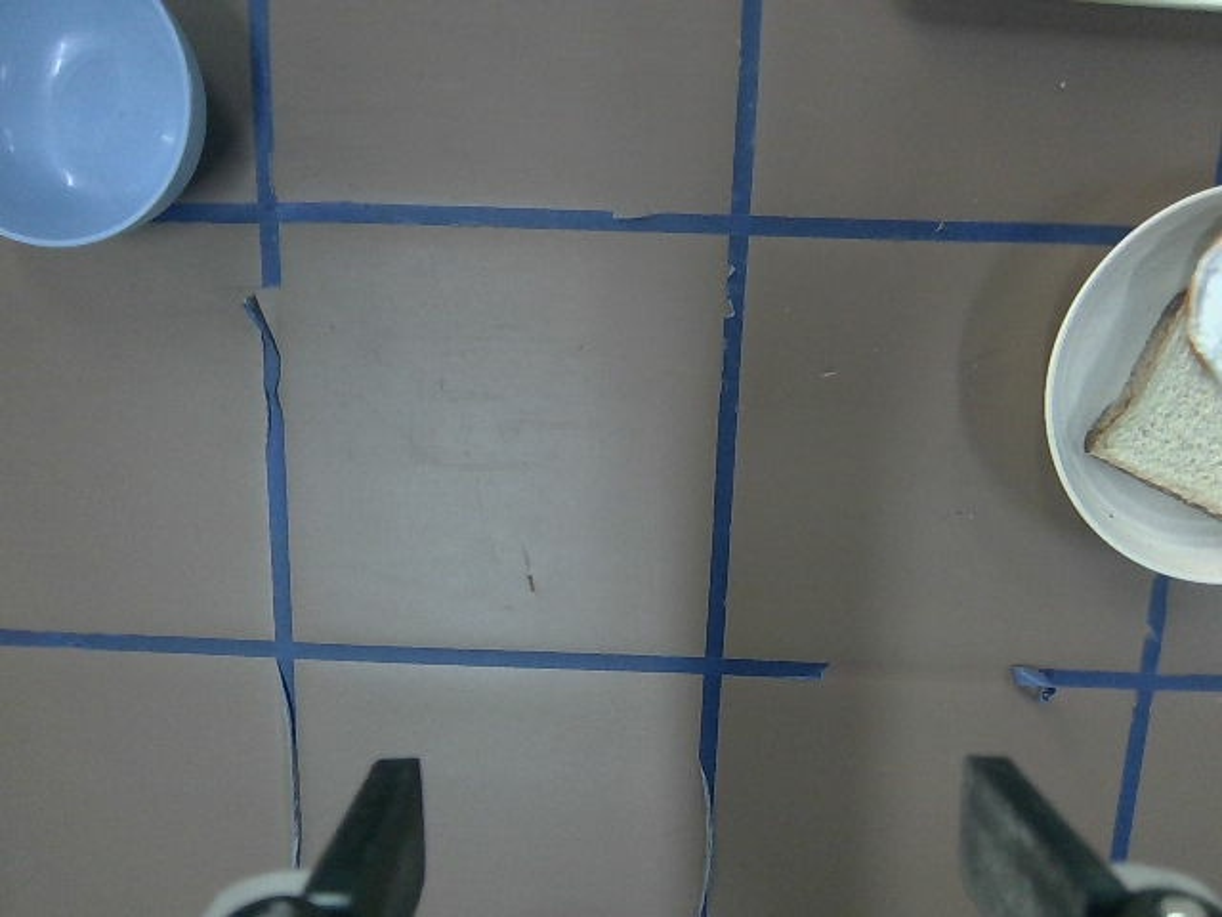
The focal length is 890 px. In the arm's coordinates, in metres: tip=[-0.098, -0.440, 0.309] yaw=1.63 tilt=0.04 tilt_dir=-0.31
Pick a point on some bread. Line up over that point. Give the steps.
Bread: pixel (1159, 430)
Where the gripper would land: (650, 480)
Gap right in the image ≈ 0.256 m
Gap up in the image ≈ 0.025 m
Image right, in the arm's axes = (cos(yaw), sin(yaw)) = (cos(1.63), sin(1.63)) = (-0.059, 0.998)
Image up, in the arm's axes = (-sin(yaw), cos(yaw)) = (-0.998, -0.059)
Move = gap right · image right + gap up · image up = 0.256 · (-0.059, 0.998) + 0.025 · (-0.998, -0.059) = (-0.040, 0.254) m
Goal = tip + move = (-0.098, -0.440) + (-0.040, 0.254) = (-0.138, -0.186) m
Distance to move = √((-0.040)² + 0.254²) = 0.257 m
Lined up before moving (within 0.02 m)? 0.257 ≥ 0.02, so no
